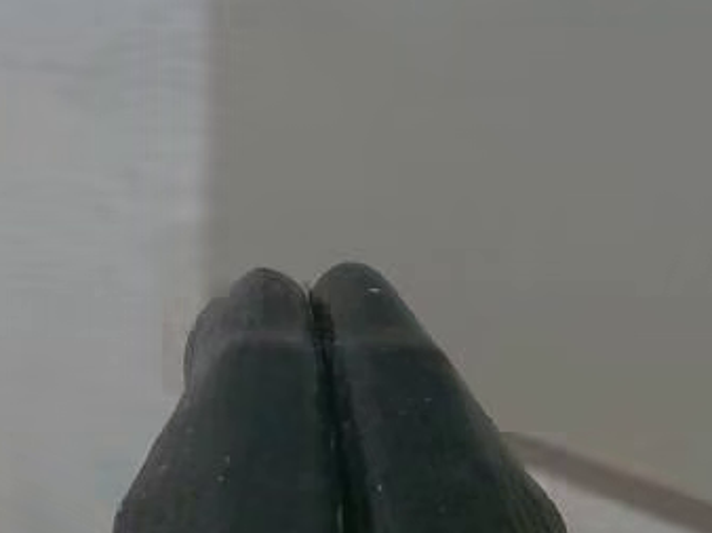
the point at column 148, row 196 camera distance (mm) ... 237
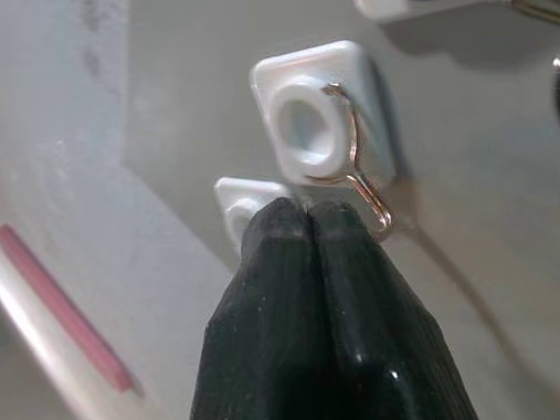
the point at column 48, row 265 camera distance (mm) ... 529
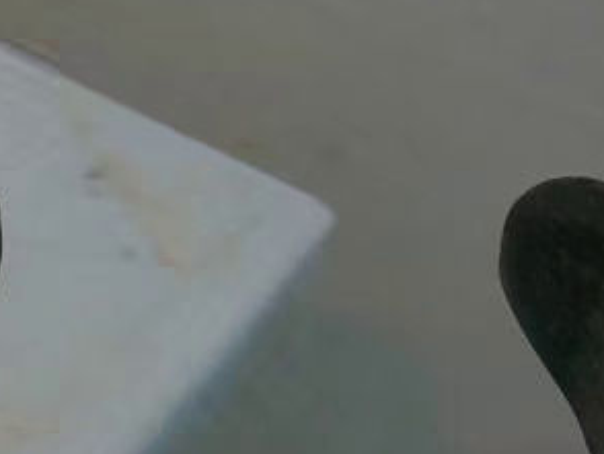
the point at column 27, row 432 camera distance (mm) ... 283
